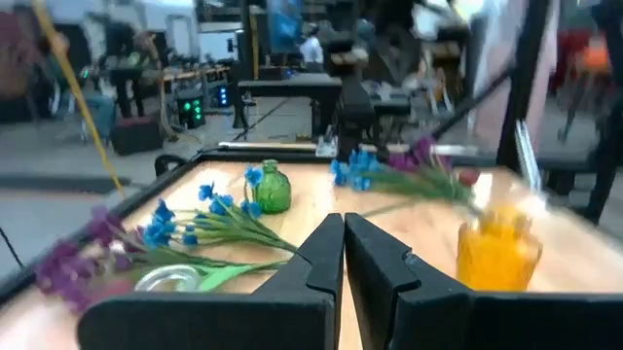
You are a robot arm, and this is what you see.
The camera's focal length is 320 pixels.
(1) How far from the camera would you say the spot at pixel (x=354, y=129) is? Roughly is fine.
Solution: 29 in
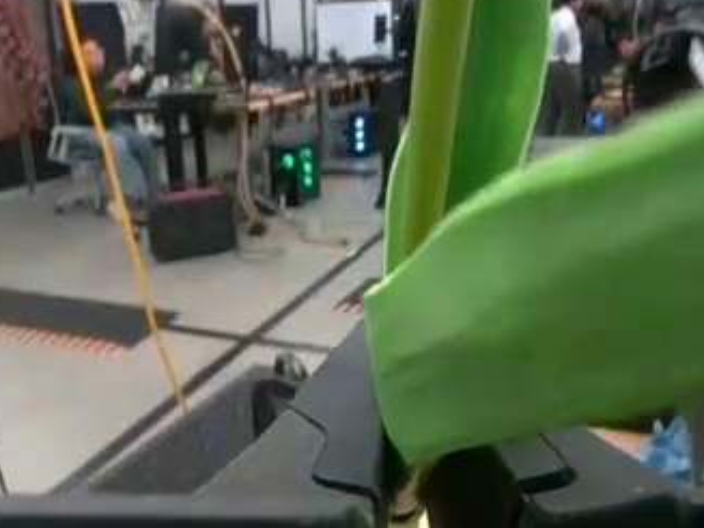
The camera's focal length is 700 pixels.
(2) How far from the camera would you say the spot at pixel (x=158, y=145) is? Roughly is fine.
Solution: 182 in
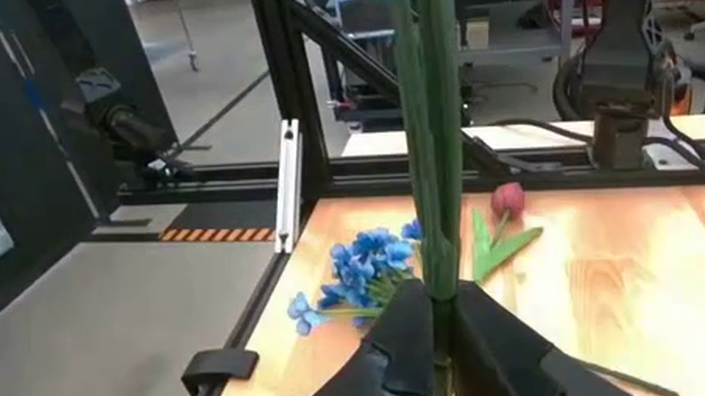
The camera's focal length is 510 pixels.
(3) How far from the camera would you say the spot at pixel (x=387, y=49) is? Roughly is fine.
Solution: 101 in
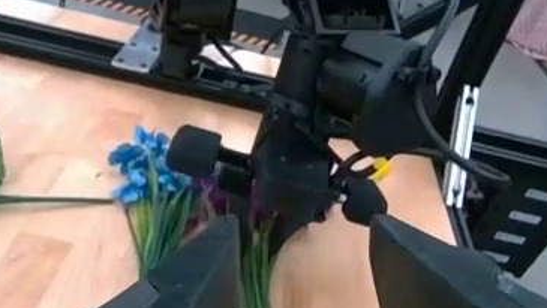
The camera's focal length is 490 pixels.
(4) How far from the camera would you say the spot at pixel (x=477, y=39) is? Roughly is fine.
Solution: 23 in
